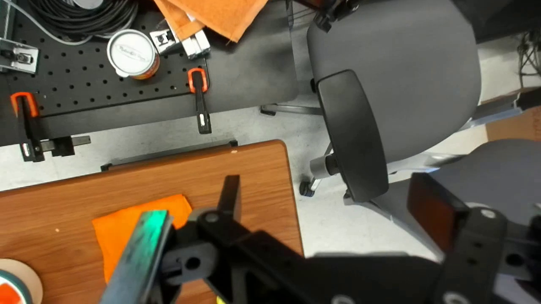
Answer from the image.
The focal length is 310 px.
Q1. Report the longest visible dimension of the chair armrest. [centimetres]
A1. 23.9

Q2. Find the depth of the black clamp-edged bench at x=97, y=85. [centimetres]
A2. 50.1

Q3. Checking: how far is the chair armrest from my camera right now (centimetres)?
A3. 55.1

